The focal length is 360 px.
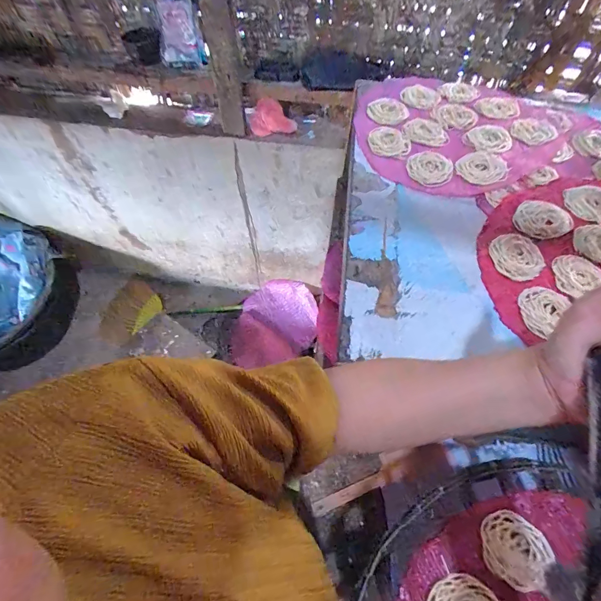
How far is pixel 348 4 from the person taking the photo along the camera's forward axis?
81.7 centimetres

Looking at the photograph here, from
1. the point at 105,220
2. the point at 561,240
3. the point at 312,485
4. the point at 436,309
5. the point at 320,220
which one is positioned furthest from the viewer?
the point at 105,220

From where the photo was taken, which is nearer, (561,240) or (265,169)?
(561,240)

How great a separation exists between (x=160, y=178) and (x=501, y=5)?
0.96 metres

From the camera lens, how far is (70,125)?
104.8 centimetres

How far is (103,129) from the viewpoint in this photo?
3.366 feet

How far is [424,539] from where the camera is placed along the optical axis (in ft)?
1.18

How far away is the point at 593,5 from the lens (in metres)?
0.75

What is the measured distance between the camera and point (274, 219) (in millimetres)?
1227

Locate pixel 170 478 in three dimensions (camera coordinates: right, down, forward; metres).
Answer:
(-0.072, 0.099, 0.201)

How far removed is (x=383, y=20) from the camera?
0.84 meters

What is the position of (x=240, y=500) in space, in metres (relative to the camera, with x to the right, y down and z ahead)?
(-0.039, 0.129, 0.233)

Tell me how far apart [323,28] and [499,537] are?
1.03 metres

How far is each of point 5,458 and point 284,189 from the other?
102.2 cm

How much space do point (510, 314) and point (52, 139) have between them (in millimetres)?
1246

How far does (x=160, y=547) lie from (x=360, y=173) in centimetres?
54.2

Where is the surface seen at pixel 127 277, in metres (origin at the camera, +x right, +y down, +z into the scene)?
(-0.771, -0.103, 1.608)

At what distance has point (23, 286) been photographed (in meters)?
1.52

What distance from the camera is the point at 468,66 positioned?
86.6 centimetres

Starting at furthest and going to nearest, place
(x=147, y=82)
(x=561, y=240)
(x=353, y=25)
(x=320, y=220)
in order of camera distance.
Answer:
(x=320, y=220) > (x=147, y=82) > (x=353, y=25) > (x=561, y=240)

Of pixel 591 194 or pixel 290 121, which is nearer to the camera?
pixel 591 194

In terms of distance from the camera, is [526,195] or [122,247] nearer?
[526,195]

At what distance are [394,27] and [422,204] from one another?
1.865 ft
